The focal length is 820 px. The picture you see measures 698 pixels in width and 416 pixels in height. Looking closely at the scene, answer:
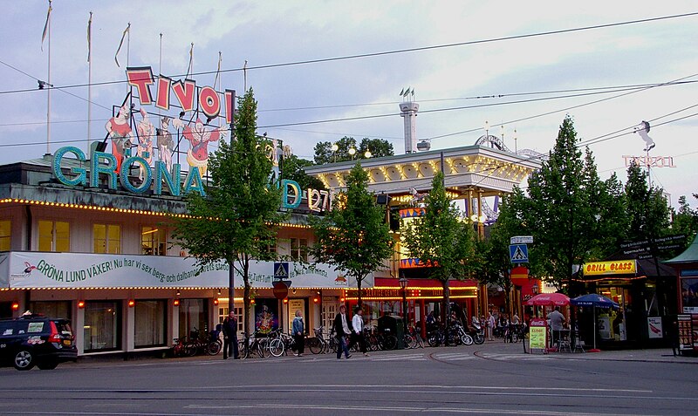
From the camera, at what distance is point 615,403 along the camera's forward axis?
13.6 meters

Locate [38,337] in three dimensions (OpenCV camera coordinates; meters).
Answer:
(-9.93, 4.14, 26.12)

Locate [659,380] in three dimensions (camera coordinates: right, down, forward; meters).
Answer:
(7.03, 3.91, 18.48)

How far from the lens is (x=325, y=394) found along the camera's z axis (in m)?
15.4

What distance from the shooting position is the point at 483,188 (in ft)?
195

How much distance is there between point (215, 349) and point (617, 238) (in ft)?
59.3

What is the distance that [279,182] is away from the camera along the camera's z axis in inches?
1567

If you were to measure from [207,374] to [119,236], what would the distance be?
15298 millimetres

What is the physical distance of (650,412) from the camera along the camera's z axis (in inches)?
492

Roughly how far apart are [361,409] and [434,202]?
34074 mm

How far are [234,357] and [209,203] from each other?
708cm

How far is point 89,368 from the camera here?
89.9ft

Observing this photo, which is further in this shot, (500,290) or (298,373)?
(500,290)

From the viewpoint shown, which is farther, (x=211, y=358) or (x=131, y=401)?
(x=211, y=358)

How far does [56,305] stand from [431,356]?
15.2 m

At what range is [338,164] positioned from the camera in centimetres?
6381

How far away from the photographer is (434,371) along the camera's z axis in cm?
2102

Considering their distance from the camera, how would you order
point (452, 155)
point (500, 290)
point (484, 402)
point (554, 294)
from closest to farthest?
point (484, 402), point (554, 294), point (452, 155), point (500, 290)

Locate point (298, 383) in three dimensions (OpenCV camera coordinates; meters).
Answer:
(-1.12, 3.91, 18.19)

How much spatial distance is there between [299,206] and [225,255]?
41.0 feet

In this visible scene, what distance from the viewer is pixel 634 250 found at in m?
31.1

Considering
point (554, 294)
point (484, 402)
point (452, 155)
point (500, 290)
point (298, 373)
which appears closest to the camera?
point (484, 402)
